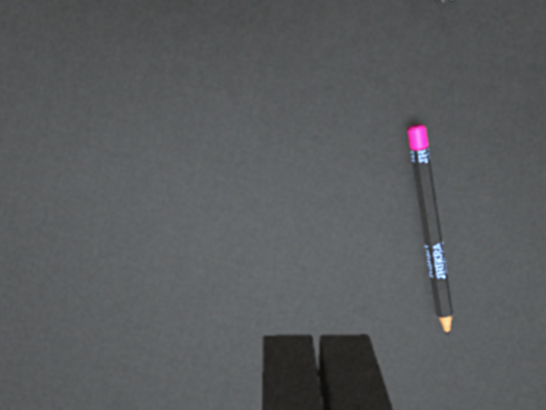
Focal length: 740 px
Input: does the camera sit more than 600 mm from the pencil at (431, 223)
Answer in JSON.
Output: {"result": false}
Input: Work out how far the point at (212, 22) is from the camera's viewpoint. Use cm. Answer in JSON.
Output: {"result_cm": 32.9}
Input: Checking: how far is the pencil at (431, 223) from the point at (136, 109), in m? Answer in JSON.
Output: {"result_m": 0.148}
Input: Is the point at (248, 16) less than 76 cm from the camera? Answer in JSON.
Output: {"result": true}
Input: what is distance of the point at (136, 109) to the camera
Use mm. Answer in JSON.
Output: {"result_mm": 338}
